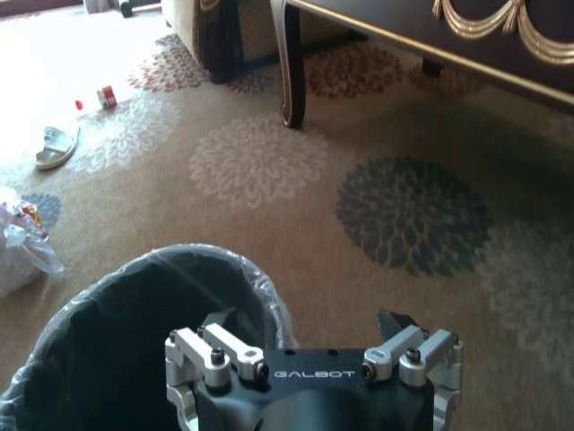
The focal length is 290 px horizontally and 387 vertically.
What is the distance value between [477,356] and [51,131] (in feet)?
4.258

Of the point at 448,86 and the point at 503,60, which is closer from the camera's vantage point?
the point at 503,60

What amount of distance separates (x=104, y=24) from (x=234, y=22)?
1.615m

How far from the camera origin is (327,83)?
1237 mm

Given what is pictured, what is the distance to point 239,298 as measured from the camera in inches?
11.18

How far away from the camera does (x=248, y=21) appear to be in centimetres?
127.0

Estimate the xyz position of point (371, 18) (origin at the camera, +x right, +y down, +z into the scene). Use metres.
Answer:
(0.160, -0.301, 0.572)

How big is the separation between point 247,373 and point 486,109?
1.178 metres

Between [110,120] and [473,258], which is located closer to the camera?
[473,258]

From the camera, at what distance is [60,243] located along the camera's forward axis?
2.384ft

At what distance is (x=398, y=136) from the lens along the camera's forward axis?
933 mm

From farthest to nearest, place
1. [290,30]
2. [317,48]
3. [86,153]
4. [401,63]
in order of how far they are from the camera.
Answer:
[317,48], [401,63], [86,153], [290,30]

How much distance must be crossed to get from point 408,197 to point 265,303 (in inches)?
23.72

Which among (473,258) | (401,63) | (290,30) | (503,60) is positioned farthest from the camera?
(401,63)

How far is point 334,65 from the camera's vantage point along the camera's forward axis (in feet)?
4.464

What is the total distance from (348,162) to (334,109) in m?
0.284

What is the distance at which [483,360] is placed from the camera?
0.476 meters

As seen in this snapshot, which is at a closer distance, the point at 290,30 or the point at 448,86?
the point at 290,30

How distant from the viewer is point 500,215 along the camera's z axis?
2.237ft

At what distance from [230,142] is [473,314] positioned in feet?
2.533

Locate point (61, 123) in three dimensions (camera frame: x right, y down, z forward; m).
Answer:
(-0.926, -0.302, 1.175)

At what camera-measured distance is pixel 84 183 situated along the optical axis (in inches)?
34.92

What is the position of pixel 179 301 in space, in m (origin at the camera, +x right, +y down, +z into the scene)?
(-0.114, 0.061, 0.302)
